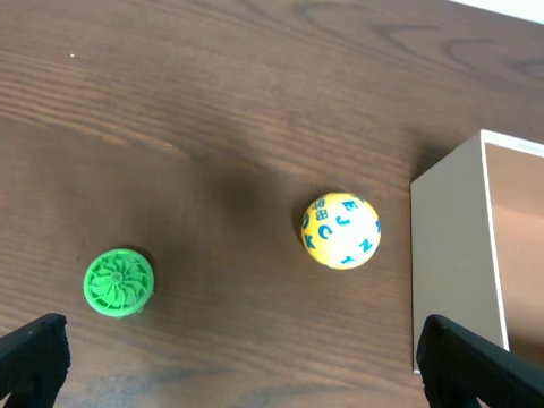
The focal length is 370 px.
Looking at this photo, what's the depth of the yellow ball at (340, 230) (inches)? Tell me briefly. The camera sees the yellow ball at (340, 230) at a depth of 11.3 inches.
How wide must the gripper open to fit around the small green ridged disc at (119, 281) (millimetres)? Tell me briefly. The true width of the small green ridged disc at (119, 281) is 52 millimetres.
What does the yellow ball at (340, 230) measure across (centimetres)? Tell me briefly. The physical width of the yellow ball at (340, 230) comes out to 6.3 centimetres.
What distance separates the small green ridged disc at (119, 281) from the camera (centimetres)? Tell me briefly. The distance between the lens and the small green ridged disc at (119, 281) is 27.9 centimetres.
